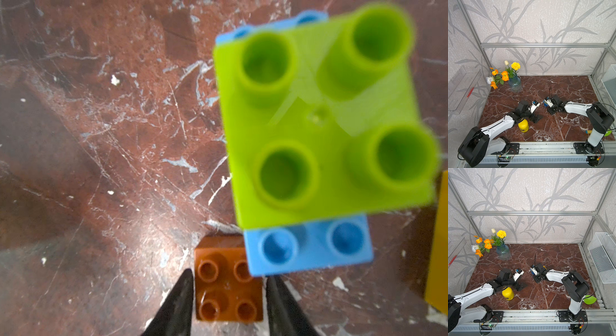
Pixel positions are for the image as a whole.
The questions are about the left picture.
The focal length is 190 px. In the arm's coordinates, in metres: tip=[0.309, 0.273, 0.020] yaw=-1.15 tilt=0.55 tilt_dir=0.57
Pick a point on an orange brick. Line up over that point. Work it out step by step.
Orange brick: pixel (228, 290)
Going straight down, the gripper lands at: (230, 277)
Offset right in the picture ~ 0.000 m
Offset up in the picture ~ -0.002 m
Picture right, in the arm's axes = (cos(yaw), sin(yaw)) = (cos(-1.15), sin(-1.15)) = (0.408, -0.913)
Picture up, in the arm's axes = (-sin(yaw), cos(yaw)) = (0.913, 0.408)
Move = offset right * picture right + offset up * picture up = 0.000 * (0.408, -0.913) + (-0.002) * (0.913, 0.408) = (-0.002, -0.001) m
Target = tip + move = (0.309, 0.273) + (-0.002, -0.001) = (0.307, 0.272) m
Length of the move = sqrt((-0.002)**2 + (-0.001)**2) = 0.002 m
Lined up already (within 0.02 m)? 0.002 < 0.02, so yes
